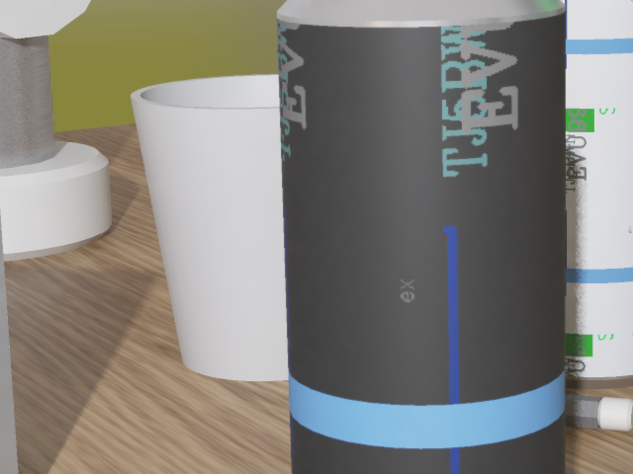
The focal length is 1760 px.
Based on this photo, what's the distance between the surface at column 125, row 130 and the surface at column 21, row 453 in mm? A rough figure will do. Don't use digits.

five hundred eighty-three millimetres

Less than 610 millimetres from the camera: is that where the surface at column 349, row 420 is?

yes

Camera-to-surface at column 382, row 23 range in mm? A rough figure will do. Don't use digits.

three hundred millimetres

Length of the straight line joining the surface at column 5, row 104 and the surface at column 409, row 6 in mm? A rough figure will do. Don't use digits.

four hundred forty-five millimetres

